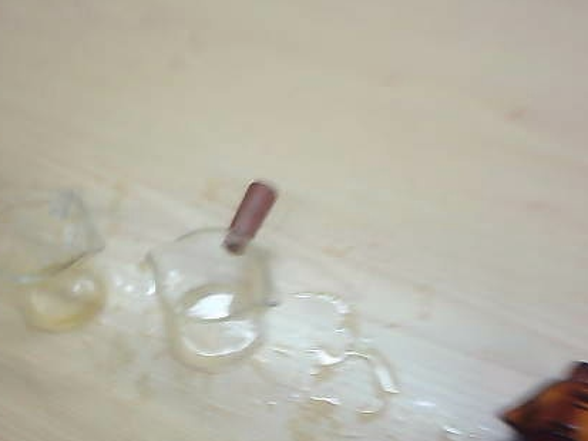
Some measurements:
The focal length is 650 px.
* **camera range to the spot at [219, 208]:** 42 centimetres
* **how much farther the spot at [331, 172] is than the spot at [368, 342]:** 7 centimetres
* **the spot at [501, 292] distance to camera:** 39 centimetres
